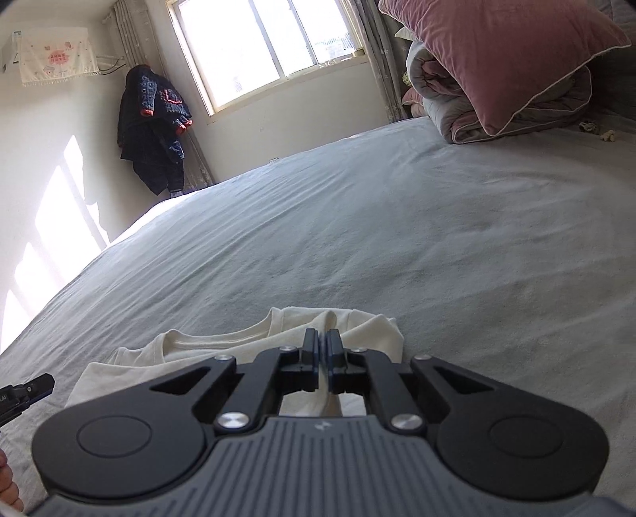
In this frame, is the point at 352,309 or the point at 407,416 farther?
the point at 352,309

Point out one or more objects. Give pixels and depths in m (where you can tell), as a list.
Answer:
- cream shirt (187, 350)
- wide bed (358, 223): 0.416 m

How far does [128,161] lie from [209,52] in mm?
1201

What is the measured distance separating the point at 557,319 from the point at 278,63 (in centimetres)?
258.3

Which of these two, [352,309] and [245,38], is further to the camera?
[245,38]

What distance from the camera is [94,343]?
38.5 centimetres

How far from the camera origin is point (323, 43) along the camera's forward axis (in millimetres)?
1947

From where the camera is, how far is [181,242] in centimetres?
68.4

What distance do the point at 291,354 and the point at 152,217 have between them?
152.8 centimetres

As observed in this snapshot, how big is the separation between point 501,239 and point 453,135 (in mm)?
471

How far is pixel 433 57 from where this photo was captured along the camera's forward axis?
0.554 metres

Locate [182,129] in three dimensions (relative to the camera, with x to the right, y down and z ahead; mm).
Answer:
(-1123, -1082, 2032)

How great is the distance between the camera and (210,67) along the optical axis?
207.4cm

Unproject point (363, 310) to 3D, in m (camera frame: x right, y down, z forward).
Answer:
(0.037, 0.042, 0.256)

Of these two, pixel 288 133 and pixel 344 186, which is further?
pixel 288 133

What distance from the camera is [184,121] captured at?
203.6 centimetres

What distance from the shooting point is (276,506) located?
1.42 inches

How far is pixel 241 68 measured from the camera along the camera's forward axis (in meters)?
2.084
